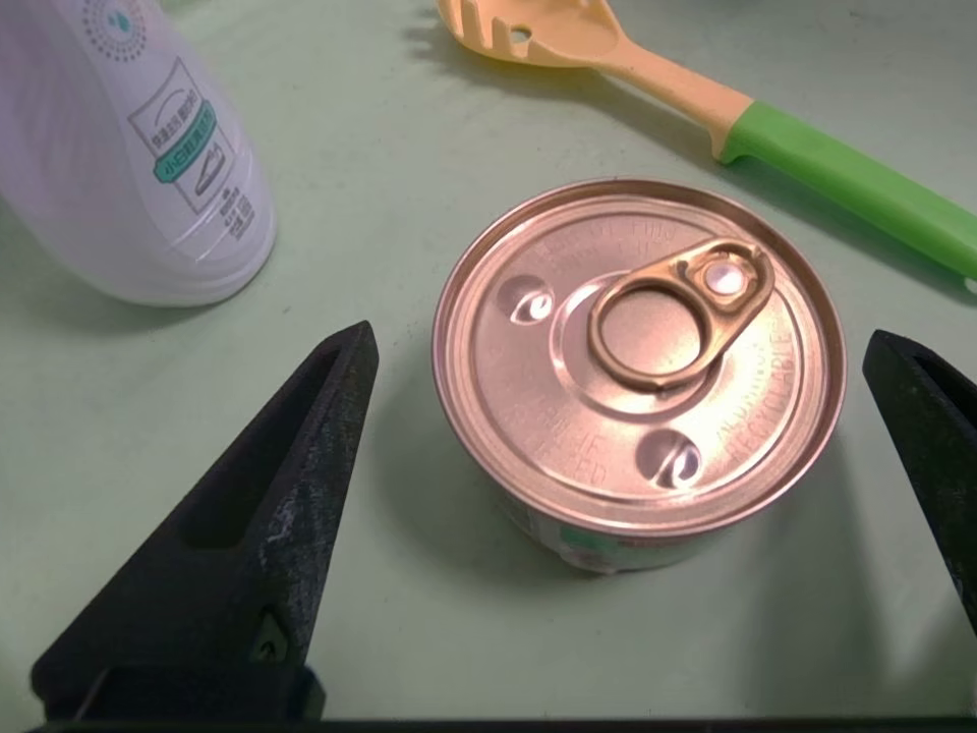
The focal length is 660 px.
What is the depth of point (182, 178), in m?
0.125
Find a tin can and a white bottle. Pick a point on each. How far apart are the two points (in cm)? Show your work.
Tin can: pixel (639, 349), depth ≈ 10.7 cm
White bottle: pixel (65, 82), depth ≈ 10.2 cm
Offset across the image ≈ 10.0 cm
Depth offset = 10.7 − 10.2 = 0.5 cm
Distance = √(offset across the image² + depth offset²) = √(10.0² + 0.5²) = 10.0 cm
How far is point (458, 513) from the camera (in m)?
0.129
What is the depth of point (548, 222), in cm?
11.9
